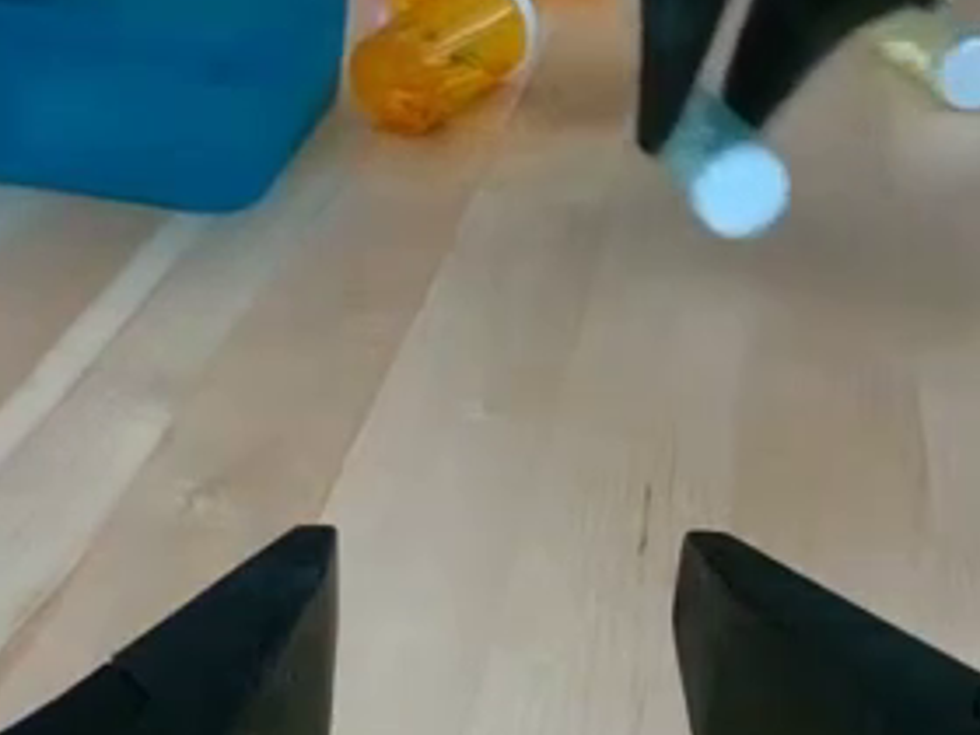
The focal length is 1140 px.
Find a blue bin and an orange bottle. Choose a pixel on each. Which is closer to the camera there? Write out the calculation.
Blue bin: pixel (36, 33), depth: about 34.6 cm
Orange bottle: pixel (449, 47), depth: about 41.8 cm
Comparison: 34.6 < 41.8
Closer: blue bin
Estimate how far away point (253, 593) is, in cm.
8.9
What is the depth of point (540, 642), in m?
0.242
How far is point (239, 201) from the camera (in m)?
0.382
